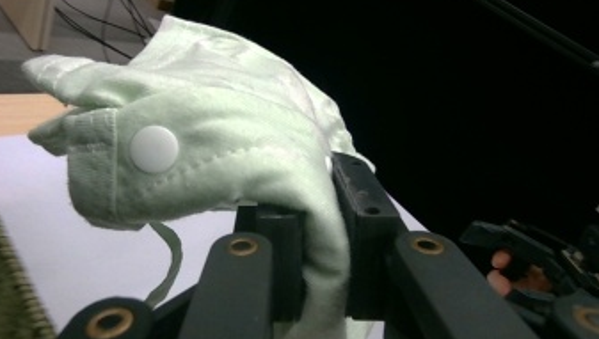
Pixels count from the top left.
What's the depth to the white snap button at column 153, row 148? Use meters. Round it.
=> approximately 0.08 m
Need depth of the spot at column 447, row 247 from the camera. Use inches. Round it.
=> approximately 3 in
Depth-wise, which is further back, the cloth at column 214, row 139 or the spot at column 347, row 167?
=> the spot at column 347, row 167
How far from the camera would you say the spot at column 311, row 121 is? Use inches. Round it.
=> approximately 4 in
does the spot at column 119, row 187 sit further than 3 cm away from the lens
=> yes
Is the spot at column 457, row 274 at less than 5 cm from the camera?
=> no
